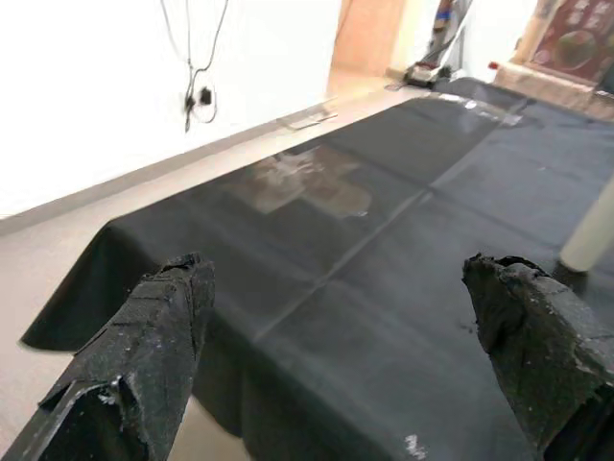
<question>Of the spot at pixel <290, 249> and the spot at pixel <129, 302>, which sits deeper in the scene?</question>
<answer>The spot at pixel <290, 249>.</answer>
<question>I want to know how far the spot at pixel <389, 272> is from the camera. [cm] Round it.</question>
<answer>~29 centimetres.</answer>
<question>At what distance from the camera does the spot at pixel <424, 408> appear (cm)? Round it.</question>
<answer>~21 centimetres.</answer>
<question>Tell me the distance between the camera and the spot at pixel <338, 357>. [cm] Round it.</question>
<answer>~22 centimetres.</answer>
